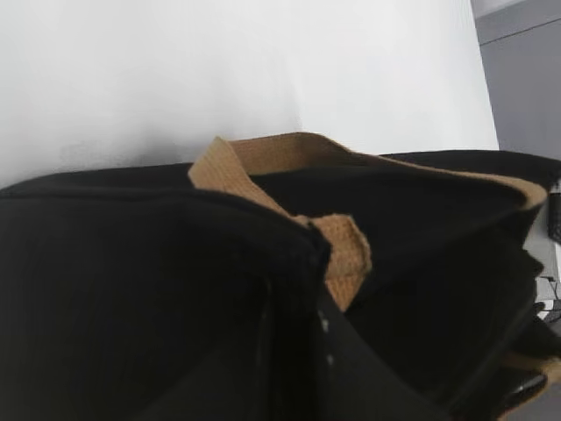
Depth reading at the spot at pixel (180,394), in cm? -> 6.9cm
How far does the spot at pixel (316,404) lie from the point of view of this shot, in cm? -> 6.6cm
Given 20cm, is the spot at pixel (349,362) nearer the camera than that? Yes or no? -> yes
